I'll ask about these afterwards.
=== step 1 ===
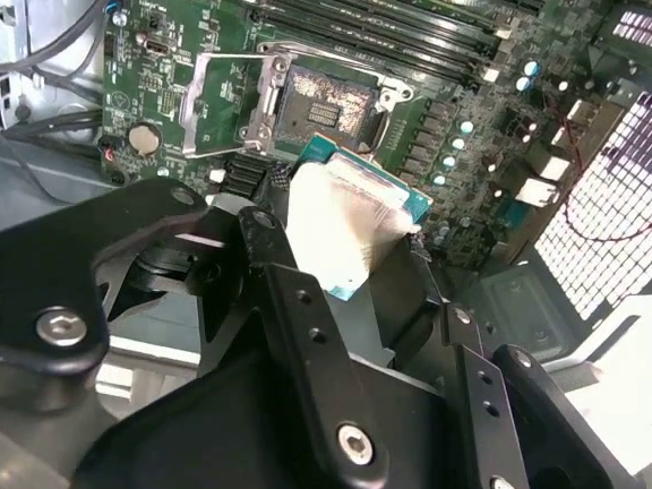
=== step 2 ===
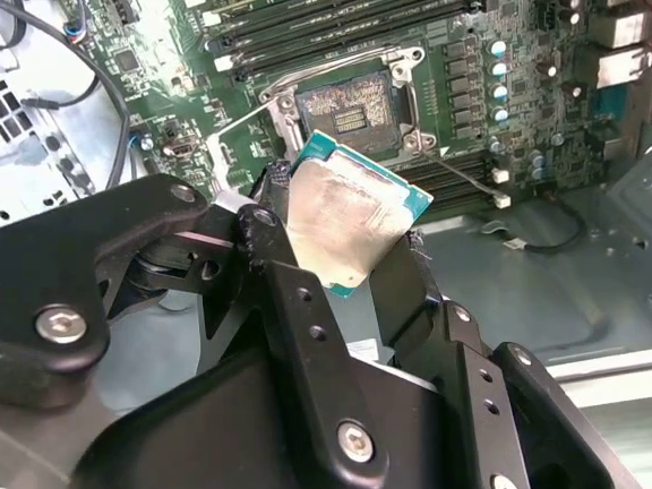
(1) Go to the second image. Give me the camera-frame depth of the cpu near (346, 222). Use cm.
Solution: 14.7 centimetres.
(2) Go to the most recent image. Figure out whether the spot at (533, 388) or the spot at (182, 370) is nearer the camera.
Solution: The spot at (533, 388).
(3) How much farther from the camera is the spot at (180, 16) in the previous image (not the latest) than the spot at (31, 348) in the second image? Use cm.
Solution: 21.0 centimetres.
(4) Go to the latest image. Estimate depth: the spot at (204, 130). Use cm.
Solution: 29.3 centimetres.
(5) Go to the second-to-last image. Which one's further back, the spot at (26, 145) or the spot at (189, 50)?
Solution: The spot at (26, 145).
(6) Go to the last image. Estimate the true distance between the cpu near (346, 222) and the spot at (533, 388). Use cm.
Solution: 7.2 centimetres.
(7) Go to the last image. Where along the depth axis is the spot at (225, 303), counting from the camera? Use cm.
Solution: 10.7 centimetres.
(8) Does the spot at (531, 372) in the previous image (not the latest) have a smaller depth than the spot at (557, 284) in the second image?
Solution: Yes.
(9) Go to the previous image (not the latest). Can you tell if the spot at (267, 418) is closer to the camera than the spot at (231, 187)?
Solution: Yes.
